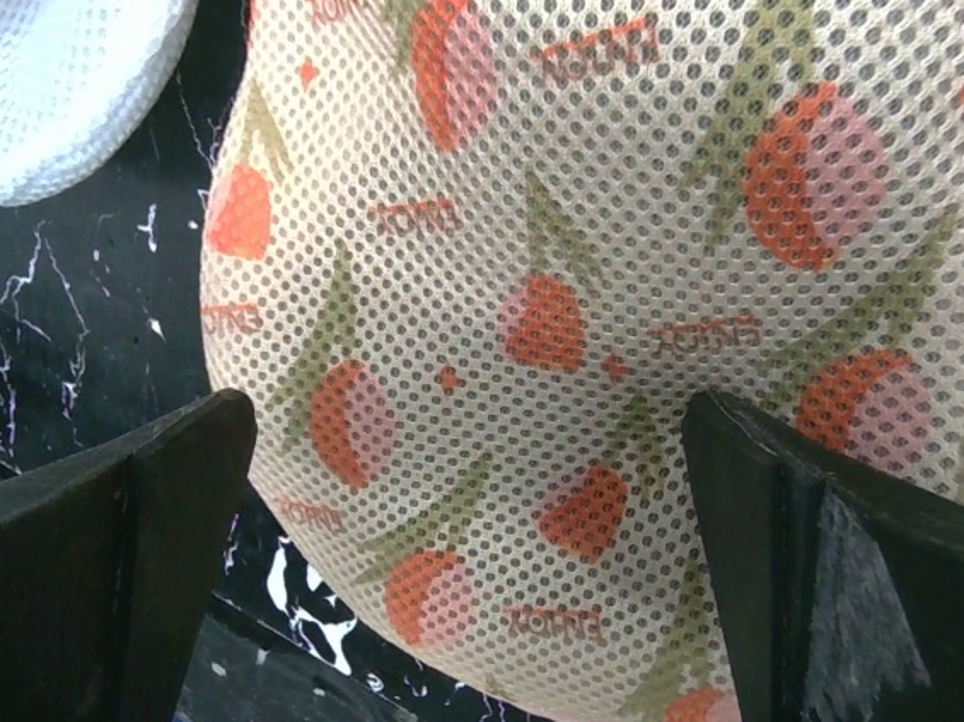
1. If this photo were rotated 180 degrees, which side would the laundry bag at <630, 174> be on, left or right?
left
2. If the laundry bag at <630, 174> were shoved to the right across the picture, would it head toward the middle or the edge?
the edge
